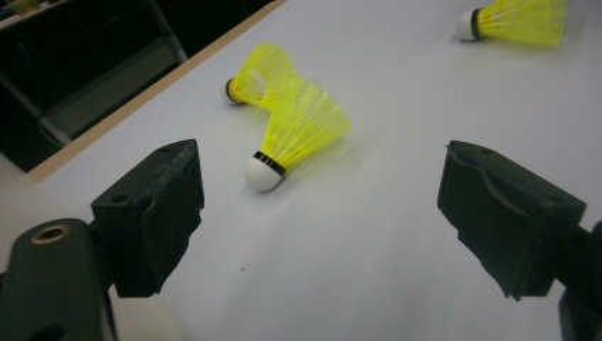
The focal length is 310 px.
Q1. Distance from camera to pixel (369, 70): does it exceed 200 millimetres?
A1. Yes

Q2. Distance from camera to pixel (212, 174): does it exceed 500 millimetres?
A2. No

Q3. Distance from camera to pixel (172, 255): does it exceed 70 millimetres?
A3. Yes

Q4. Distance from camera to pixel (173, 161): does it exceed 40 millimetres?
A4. Yes

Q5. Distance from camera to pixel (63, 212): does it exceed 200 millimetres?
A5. Yes

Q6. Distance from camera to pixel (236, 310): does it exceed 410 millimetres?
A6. No

